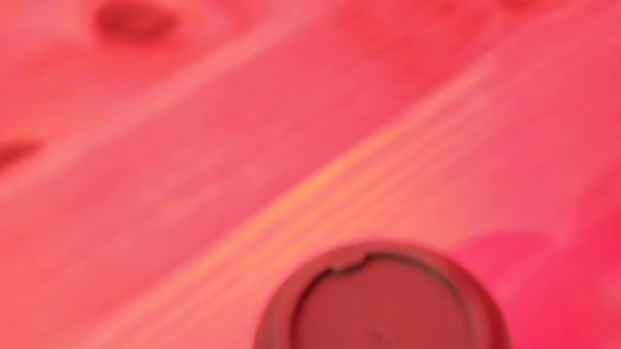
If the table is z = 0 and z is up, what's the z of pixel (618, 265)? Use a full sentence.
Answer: Relative to the table, the height of pixel (618, 265) is 0.0 centimeters.
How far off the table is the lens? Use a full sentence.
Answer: The camera is 14.0 centimeters above the table.
